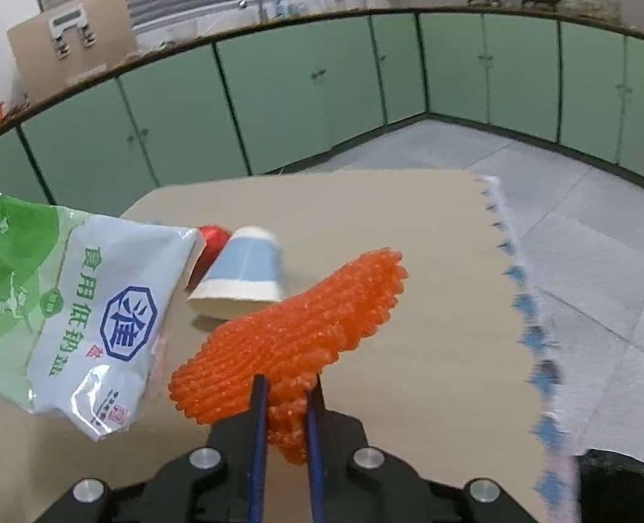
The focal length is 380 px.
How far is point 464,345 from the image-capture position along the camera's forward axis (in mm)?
251

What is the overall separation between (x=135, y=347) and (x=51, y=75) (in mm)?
1686

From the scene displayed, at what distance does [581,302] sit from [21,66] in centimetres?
221.2

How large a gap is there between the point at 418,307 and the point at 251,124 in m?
1.56

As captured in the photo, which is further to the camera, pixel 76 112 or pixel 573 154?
pixel 573 154

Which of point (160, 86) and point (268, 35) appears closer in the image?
point (160, 86)

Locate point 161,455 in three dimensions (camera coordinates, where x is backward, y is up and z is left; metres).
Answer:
(-0.210, -0.129, 0.106)

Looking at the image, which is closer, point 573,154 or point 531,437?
point 531,437

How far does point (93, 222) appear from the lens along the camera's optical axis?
172mm

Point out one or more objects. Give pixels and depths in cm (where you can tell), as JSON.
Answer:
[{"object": "orange foam fruit-net sleeve", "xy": [290, 336]}, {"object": "blue-and-white paper cup", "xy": [241, 279], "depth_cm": 29.4}, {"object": "beige tablecloth", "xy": [407, 384], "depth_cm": 23.5}]

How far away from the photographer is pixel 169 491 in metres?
0.06

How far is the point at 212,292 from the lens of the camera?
0.29 meters

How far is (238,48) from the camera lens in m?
1.44

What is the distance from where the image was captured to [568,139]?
1629 mm

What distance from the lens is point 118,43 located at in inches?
50.35

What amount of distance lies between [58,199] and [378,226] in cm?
138.9

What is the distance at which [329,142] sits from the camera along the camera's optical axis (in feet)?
6.40

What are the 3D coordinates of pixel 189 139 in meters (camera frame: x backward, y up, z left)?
(-1.489, 0.538, 0.556)
